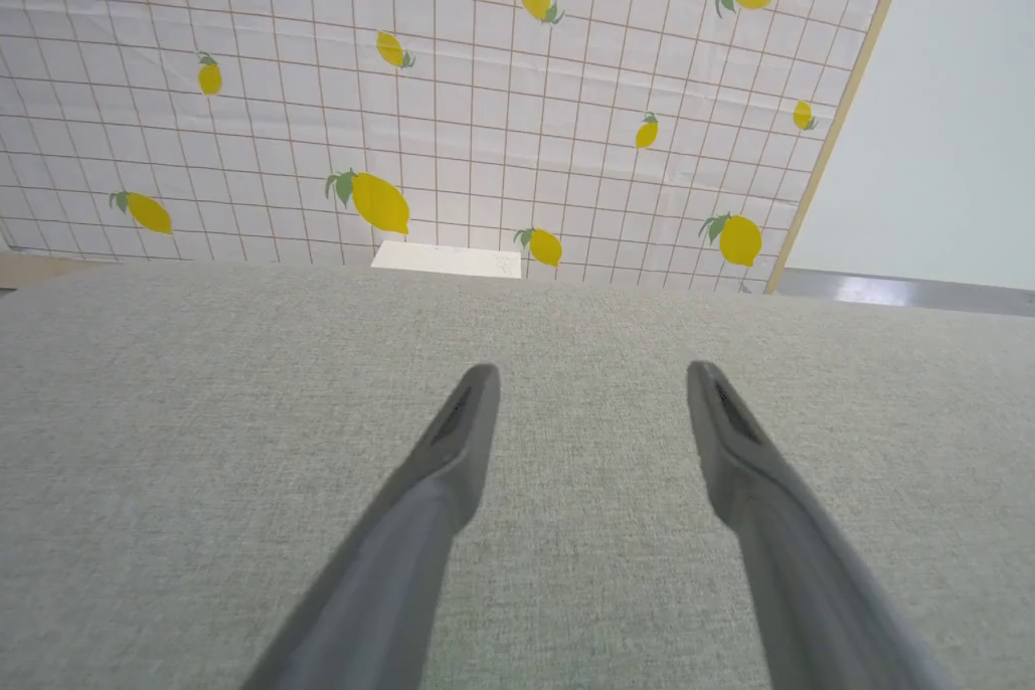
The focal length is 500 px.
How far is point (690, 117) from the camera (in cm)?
73.2
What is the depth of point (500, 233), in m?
0.809
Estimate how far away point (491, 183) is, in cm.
75.9
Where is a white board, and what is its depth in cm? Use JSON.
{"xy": [1018, 142], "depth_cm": 101.7}
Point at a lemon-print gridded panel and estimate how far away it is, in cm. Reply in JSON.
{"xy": [435, 132], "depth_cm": 70.7}
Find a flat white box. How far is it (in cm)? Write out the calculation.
Position in the image: (447, 257)
Endpoints: (376, 253), (521, 265)
Apparent size = sqrt((521 - 376)^2 + (265 - 253)^2) = 145 px
Real size ≈ 22.3 cm
Distance from the camera = focal length * real size / apparent size = 500 * 22.3 / 145 = 76.9 cm
